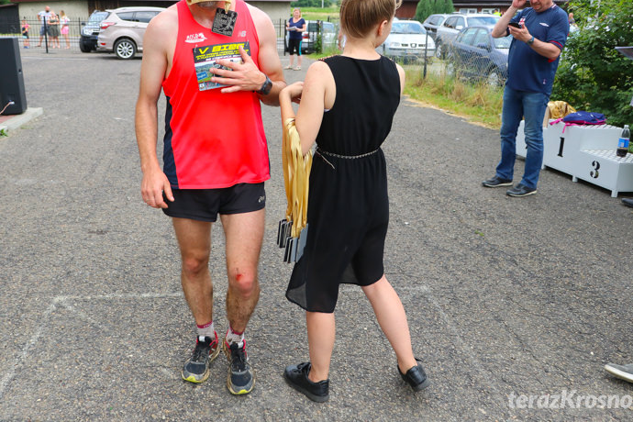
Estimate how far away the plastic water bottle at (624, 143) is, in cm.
569.9
